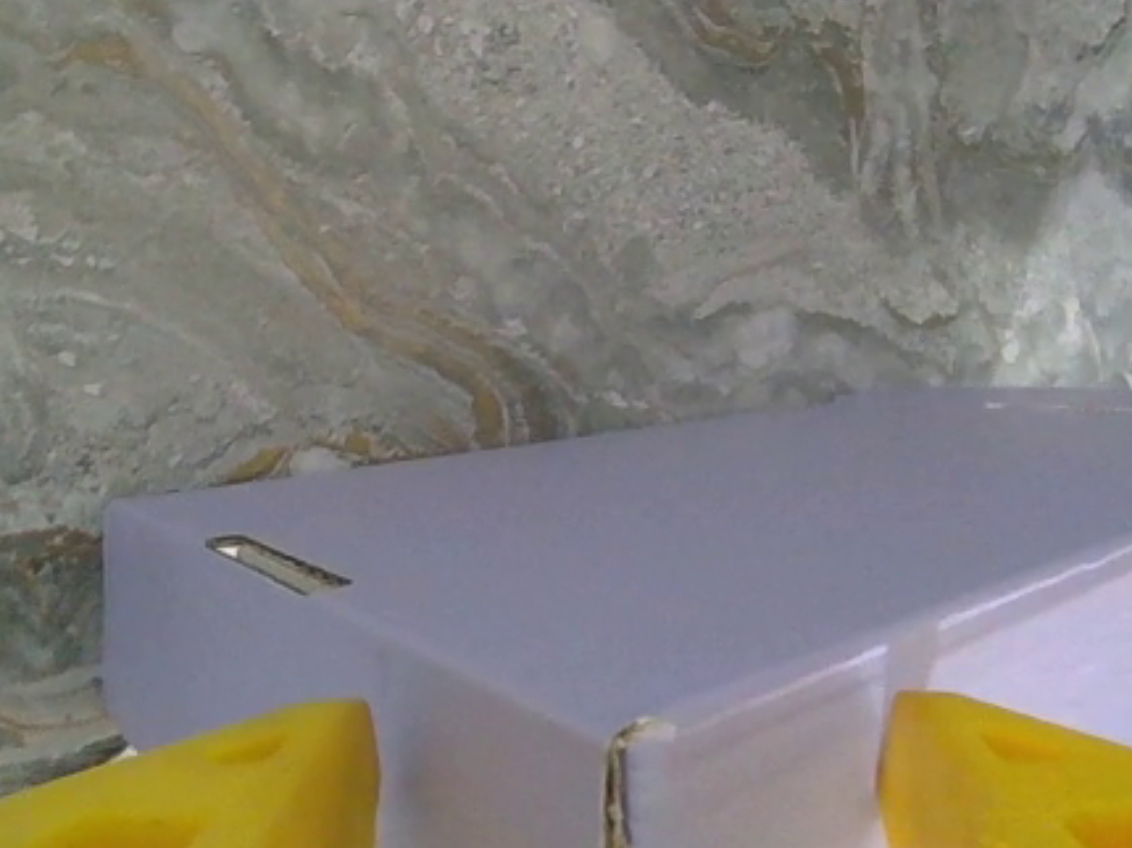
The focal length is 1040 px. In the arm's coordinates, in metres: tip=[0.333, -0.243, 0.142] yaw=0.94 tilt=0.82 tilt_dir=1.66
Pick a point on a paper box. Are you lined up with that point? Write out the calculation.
Paper box: at (633, 649)
Going straight down, the gripper lands at: (627, 756)
Gap right in the image ≈ 0.001 m
Gap up in the image ≈ 0.009 m
Image right, in the arm's axes = (cos(yaw), sin(yaw)) = (cos(0.94), sin(0.94)) = (0.590, 0.808)
Image up, in the arm's axes = (-sin(yaw), cos(yaw)) = (-0.808, 0.590)
Move = gap right × image right + gap up × image up = 0.001 × (0.590, 0.808) + 0.009 × (-0.808, 0.590) = (-0.007, 0.006) m
Goal = tip + move = (0.333, -0.243) + (-0.007, 0.006) = (0.326, -0.237) m
Distance to move = √((-0.007)² + 0.006²) = 0.009 m
Lined up (within 0.02 m)? 0.009 < 0.02, so yes
